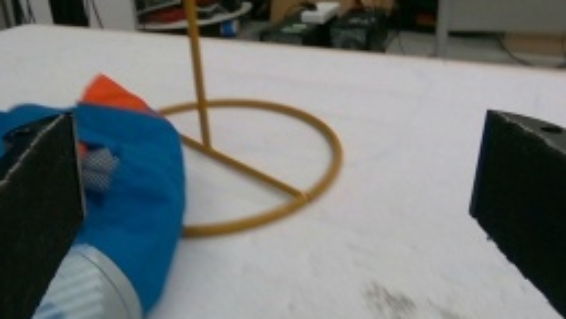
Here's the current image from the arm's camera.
Point (340,201) appears at a camera distance of 248 millimeters.
Point (386,273) and point (69,29) differ in depth, and the closer of them is point (386,273).
Point (395,31) sits 2893 millimeters from the camera.
The camera sees point (505,313) at a depth of 185 millimeters.
Point (254,124) is at a depth of 331 millimeters.
Looking through the camera, point (373,240) is about 221 millimeters away.
As the crow flies, point (386,273) to point (395,31) is 2878 millimeters.
Point (340,201) lies at a distance from point (69,29) of about 526 millimeters.
